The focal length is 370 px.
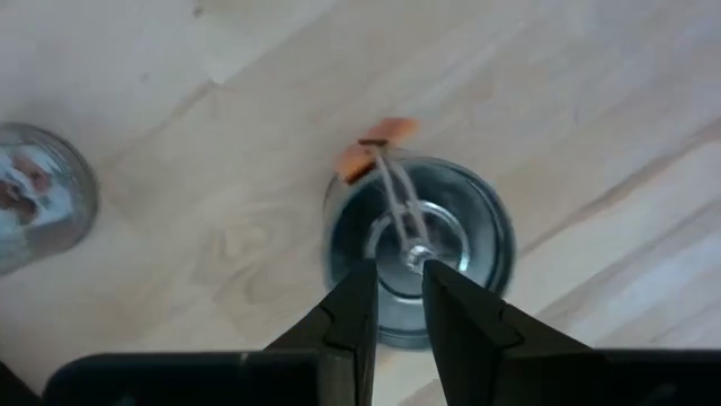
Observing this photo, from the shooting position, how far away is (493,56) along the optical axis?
0.704ft

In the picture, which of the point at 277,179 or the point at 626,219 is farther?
the point at 626,219

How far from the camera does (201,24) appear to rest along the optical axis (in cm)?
19.9

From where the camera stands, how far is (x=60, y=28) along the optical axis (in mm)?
194

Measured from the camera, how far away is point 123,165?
21.1 centimetres

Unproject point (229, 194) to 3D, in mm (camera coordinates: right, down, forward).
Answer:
(-81, -7, 219)

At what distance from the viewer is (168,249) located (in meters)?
0.223

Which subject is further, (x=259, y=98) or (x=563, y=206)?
(x=563, y=206)

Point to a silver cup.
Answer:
[417,254]

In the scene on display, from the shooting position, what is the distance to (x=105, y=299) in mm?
227

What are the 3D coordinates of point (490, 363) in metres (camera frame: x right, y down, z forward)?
(0.021, 0.026, 0.061)

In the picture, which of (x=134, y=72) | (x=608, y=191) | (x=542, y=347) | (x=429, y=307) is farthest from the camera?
(x=608, y=191)

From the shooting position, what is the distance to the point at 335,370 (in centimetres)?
4.2

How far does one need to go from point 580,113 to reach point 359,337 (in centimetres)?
22.7

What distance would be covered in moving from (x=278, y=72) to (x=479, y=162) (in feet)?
0.432

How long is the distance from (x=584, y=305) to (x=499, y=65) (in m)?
0.174

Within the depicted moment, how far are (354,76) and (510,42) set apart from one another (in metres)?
0.095

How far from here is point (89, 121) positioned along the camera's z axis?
0.205 m
